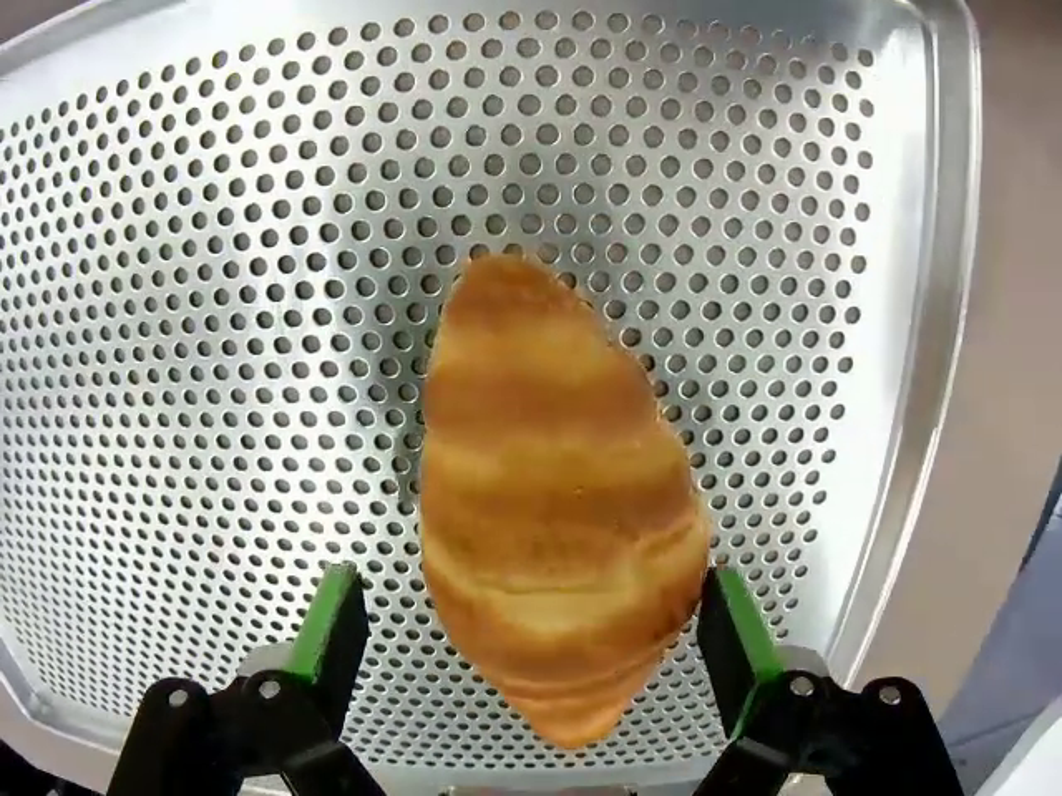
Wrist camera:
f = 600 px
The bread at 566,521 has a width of 6 cm.
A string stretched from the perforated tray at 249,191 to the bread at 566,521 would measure 11 cm.
